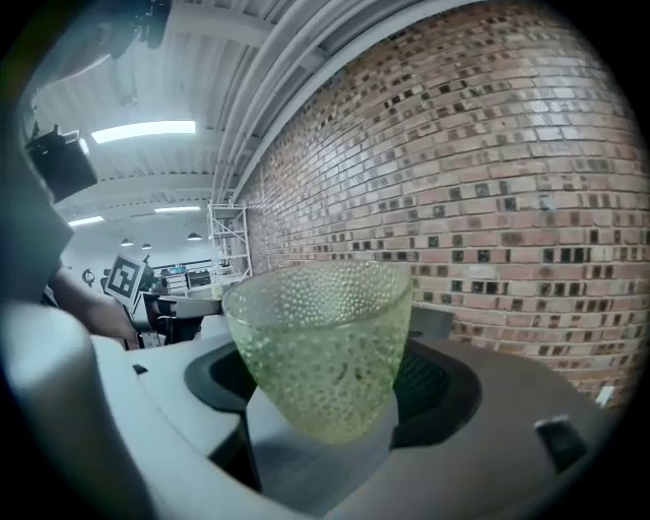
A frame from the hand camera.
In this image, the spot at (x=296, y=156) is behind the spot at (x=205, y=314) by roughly 38.8 in.
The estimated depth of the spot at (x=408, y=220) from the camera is 24.4 in.
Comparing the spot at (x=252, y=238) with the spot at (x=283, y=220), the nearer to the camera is the spot at (x=283, y=220).
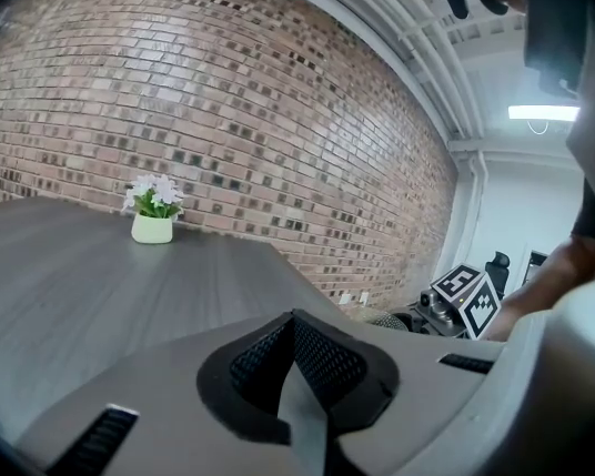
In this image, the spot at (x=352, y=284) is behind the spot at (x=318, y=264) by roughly 9.4 in.
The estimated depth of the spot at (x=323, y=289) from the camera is 45.1 in.
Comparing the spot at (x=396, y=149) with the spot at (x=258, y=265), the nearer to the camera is the spot at (x=258, y=265).
